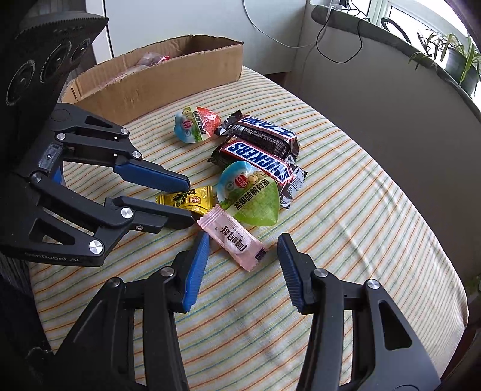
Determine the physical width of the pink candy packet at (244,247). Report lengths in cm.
~2.0 centimetres
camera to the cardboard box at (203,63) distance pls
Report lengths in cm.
~19.0 centimetres
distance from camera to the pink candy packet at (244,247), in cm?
~12.0 centimetres
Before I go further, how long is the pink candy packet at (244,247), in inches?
~1.9 inches
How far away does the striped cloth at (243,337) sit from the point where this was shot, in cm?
~8.9 centimetres
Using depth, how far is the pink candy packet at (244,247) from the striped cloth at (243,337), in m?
~0.062 metres
